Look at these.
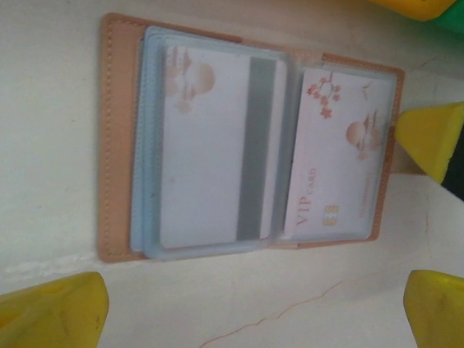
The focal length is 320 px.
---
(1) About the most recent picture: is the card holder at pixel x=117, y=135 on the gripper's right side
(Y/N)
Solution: N
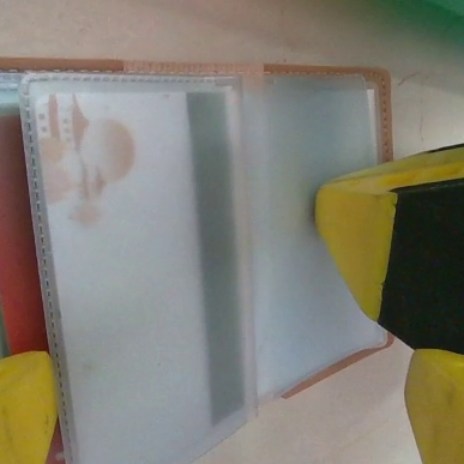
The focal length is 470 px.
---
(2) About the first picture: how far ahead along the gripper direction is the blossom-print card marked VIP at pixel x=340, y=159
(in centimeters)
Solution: 8.8
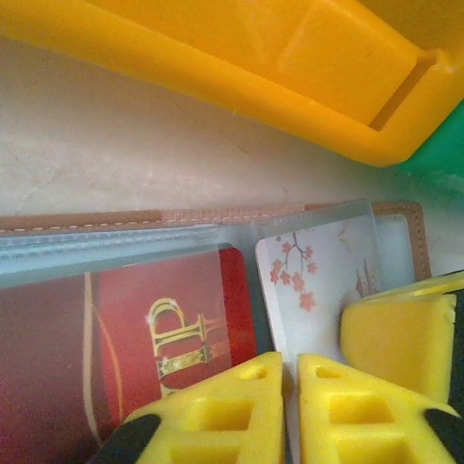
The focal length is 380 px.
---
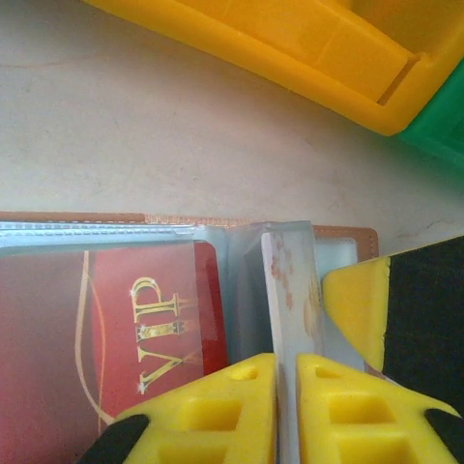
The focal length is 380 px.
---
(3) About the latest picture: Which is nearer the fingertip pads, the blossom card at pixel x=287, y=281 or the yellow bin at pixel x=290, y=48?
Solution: blossom card
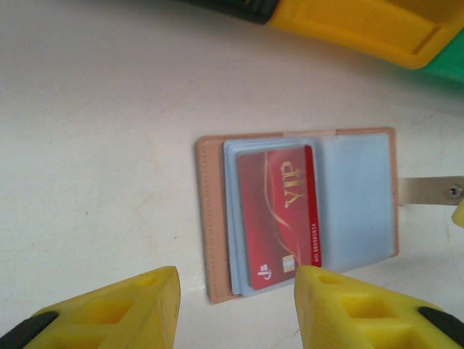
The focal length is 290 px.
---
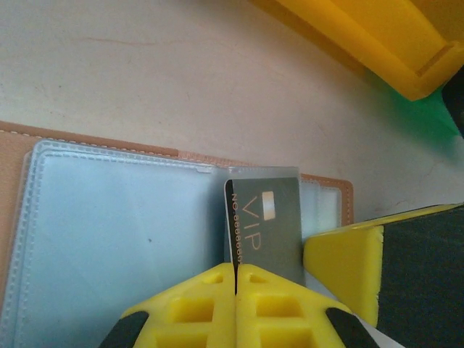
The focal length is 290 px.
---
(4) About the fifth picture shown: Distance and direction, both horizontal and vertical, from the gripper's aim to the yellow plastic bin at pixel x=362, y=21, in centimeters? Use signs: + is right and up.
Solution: [7.3, 8.0]
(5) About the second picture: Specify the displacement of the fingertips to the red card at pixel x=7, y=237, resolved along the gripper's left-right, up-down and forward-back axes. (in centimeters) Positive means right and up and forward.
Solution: [-4.7, 2.2, 1.6]
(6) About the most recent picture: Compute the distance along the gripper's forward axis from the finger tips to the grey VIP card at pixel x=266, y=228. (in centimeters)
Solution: 2.3
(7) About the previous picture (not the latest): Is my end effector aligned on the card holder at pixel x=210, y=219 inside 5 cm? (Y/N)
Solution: Y
